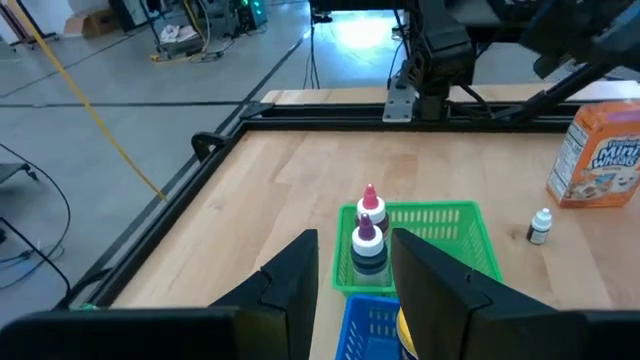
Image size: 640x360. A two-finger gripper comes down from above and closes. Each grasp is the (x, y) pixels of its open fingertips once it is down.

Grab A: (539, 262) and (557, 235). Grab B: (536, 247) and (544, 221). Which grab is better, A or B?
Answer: B

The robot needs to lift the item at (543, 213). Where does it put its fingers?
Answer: [[519, 230], [555, 236]]

